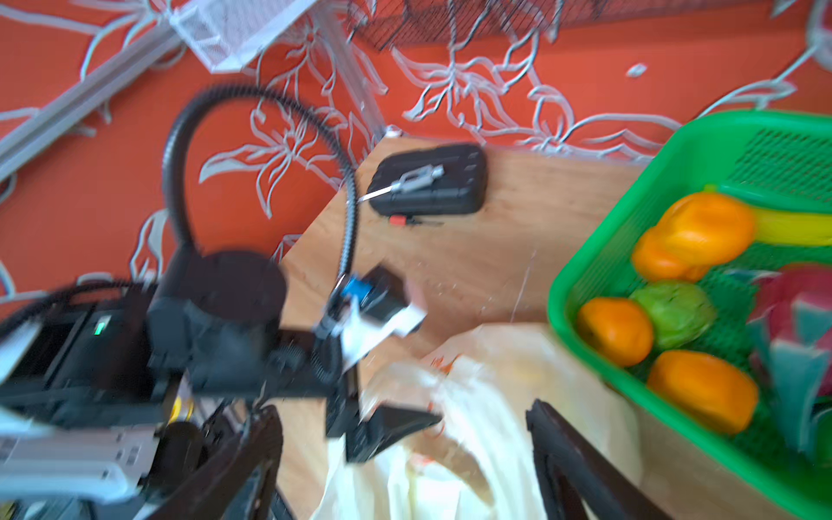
1. After giving the photo a quarter turn to the right, is the gripper above or below the green fruit @ x=680, y=309?
A. above
B. below
A. above
2. If a tool sits on the right side of the orange @ x=613, y=326 in the camera's view and pushes it sideways, will the orange @ x=613, y=326 move away from the gripper?
A. yes
B. no
B. no
